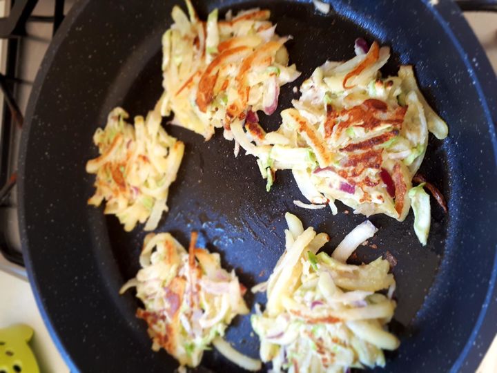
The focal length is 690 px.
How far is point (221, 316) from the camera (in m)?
0.463
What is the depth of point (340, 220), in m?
0.432
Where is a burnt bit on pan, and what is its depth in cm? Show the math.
Pixel: (432, 190)
Edges: (416, 173), (448, 211)
Span in pixels = √((448 − 416)² + (211 − 173)²) = 50 px
Actual span ≈ 2.9 cm
Distance from the camera = focal length × actual span / span in pixels = 690 × 2.9 / 50 = 40.0 cm
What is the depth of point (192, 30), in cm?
46.3
